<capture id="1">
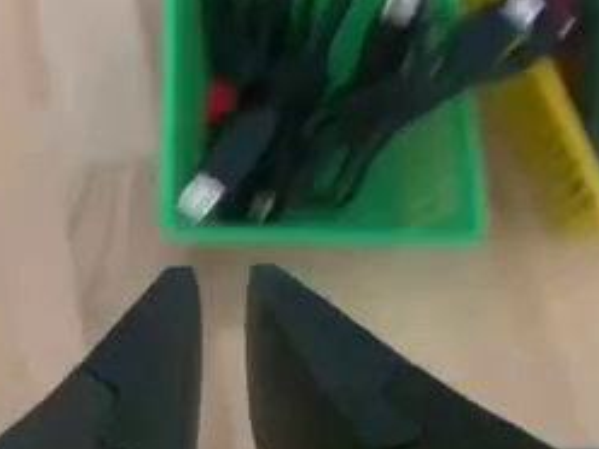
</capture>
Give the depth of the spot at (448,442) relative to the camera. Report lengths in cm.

About 6.5cm.

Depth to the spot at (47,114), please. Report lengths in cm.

About 32.5cm.

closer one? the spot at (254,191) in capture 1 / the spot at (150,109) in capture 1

The spot at (254,191) in capture 1.

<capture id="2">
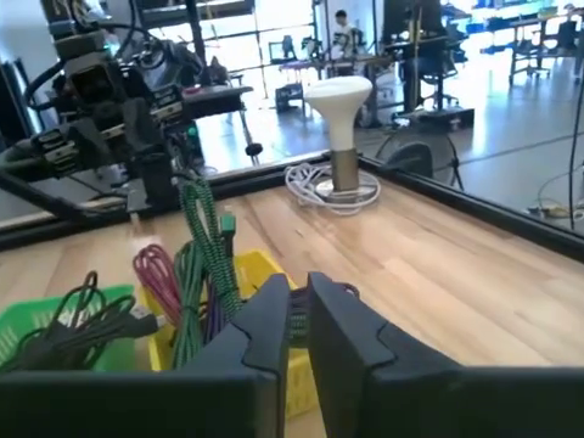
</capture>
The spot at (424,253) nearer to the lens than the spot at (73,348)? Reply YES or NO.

NO.

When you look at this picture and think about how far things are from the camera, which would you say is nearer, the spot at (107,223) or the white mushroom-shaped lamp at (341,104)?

The white mushroom-shaped lamp at (341,104).

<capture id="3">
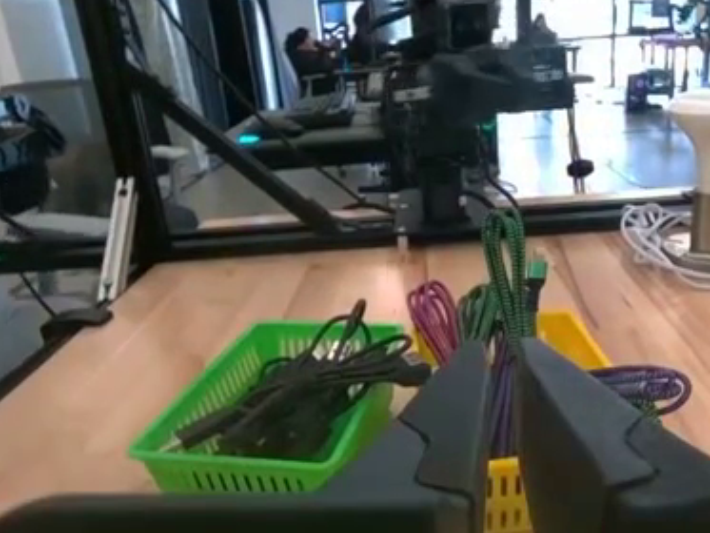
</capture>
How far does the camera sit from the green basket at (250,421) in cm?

About 33.2cm.

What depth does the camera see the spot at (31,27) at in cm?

About 474.5cm.

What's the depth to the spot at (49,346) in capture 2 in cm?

About 23.2cm.

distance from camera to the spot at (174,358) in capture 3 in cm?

About 54.7cm.

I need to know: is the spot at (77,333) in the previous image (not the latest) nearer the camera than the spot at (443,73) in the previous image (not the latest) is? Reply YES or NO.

YES.

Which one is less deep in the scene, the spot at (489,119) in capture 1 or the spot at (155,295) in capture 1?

The spot at (155,295) in capture 1.

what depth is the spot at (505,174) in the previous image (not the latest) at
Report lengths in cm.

About 298.6cm.

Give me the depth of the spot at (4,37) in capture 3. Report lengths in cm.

About 457.5cm.

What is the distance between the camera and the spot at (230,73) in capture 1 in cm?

About 29.9cm.

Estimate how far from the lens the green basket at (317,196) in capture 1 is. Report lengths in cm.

About 29.1cm.

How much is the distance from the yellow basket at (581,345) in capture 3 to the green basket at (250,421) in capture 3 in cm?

About 19.9cm.

